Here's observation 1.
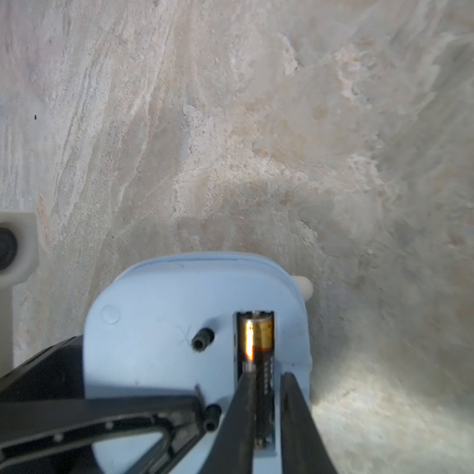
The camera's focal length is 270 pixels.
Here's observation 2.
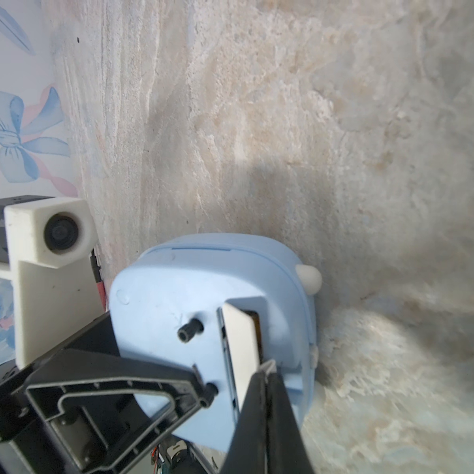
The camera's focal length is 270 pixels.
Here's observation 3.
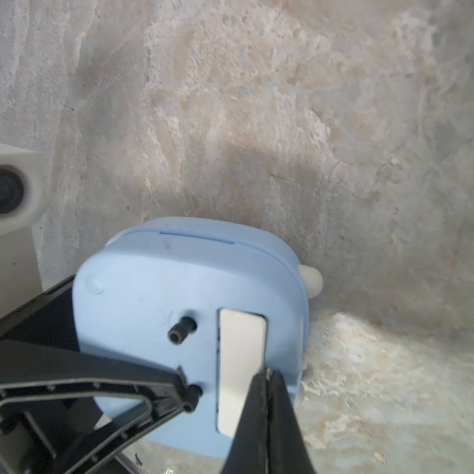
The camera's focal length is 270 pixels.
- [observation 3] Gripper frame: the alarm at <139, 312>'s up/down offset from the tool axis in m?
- 0.024 m up.
